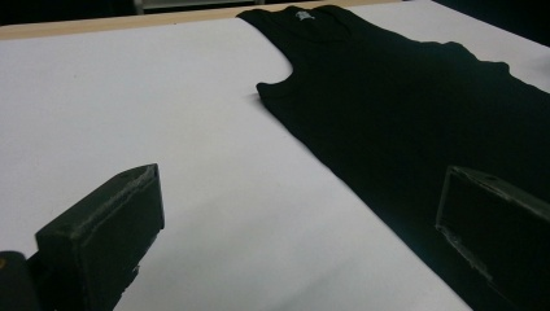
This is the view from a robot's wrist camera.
How far would I have to move to get from the dark cloth @ x=401, y=130 to the surface at x=350, y=287 in a straight line?
[1] 3.3 inches
[2] 9.2 inches
[3] 4.6 inches
[4] 6.6 inches
=> 4
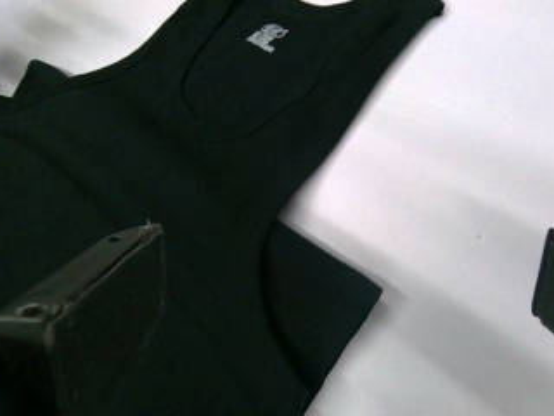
How far would I have to move to get from the white label @ x=262, y=35 to the surface at x=241, y=271 in a straight line?
[1] 7.1 inches
[2] 4.2 inches
=> 1
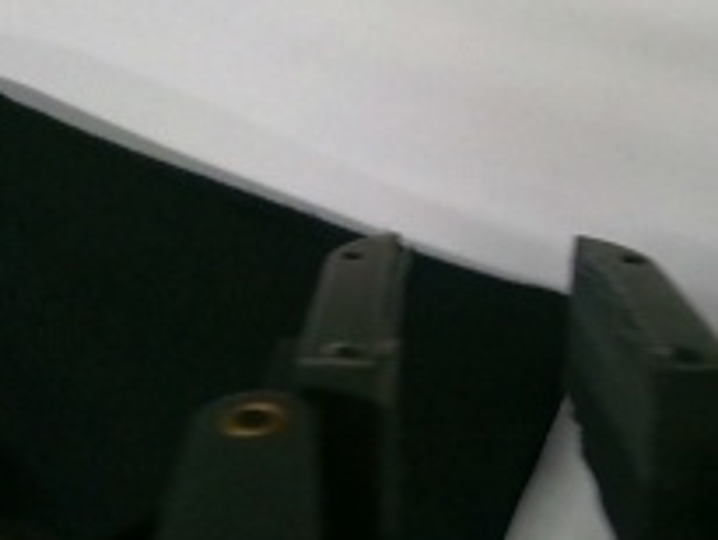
How far would I have to move to get from the surface at x=513, y=482 to the surface at x=495, y=520 in a straight line?
=> 0.3 inches
